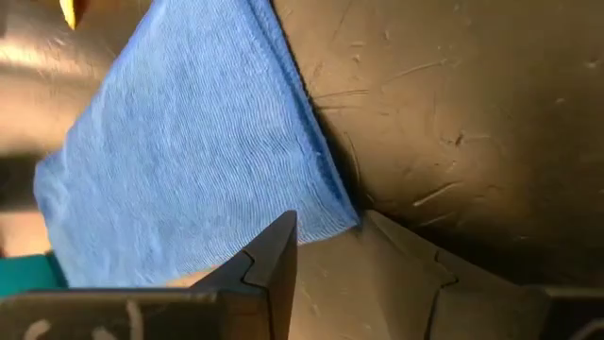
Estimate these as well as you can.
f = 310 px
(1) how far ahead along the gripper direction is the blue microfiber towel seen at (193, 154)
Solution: 40 millimeters
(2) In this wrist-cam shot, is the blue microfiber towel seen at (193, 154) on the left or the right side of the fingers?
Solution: left
